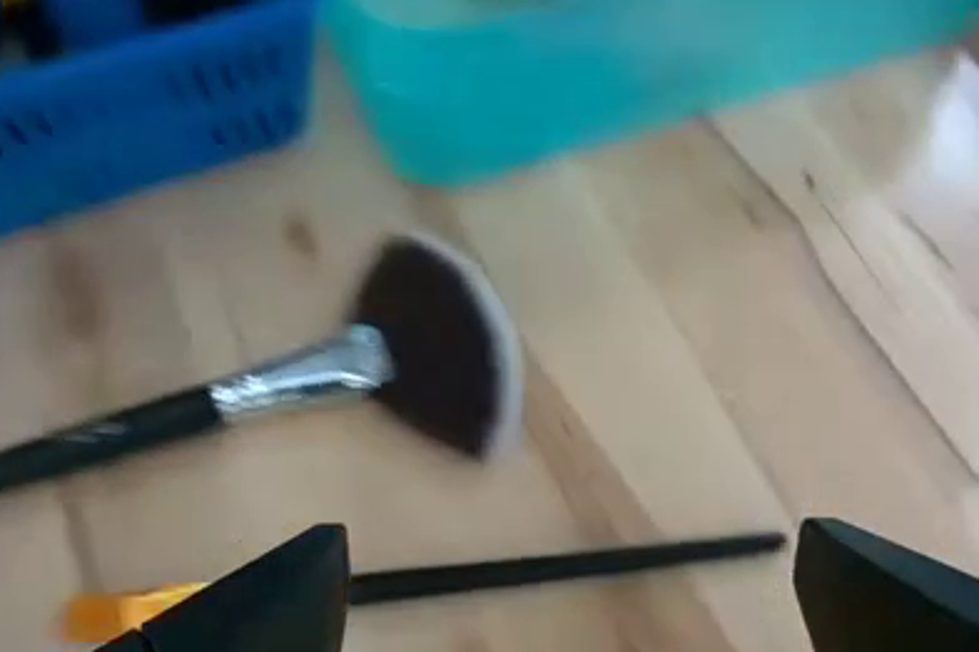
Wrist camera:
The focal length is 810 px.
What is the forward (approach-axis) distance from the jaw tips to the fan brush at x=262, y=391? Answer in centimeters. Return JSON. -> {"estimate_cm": 11.3}
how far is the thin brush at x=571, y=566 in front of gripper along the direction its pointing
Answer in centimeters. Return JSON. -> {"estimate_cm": 8.7}
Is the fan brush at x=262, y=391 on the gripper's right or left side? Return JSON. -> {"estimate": "left"}
